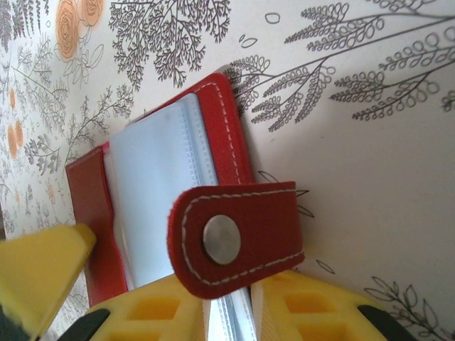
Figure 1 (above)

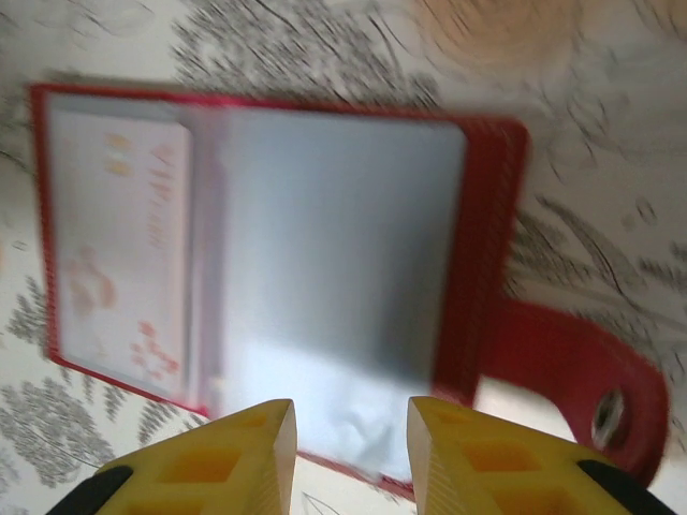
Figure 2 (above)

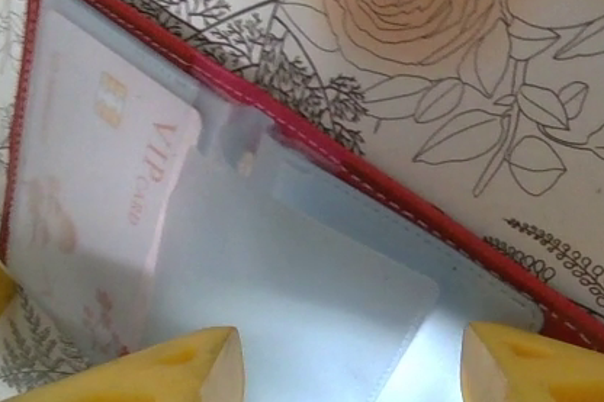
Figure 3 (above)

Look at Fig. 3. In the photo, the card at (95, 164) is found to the left of the gripper.
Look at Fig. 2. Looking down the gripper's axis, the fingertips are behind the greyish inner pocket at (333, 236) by 1.5 inches.
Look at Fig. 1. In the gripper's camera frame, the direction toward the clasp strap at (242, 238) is up.
